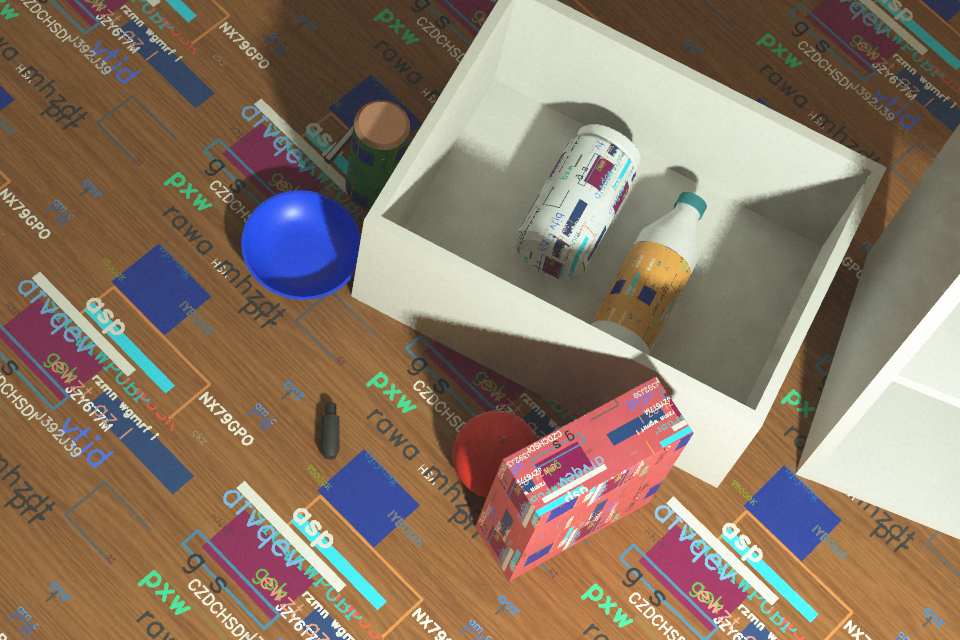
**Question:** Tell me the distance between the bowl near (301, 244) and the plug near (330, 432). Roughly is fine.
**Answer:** 20 centimetres.

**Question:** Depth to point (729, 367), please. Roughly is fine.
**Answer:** 200 centimetres.

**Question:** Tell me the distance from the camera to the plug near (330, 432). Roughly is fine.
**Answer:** 190 centimetres.

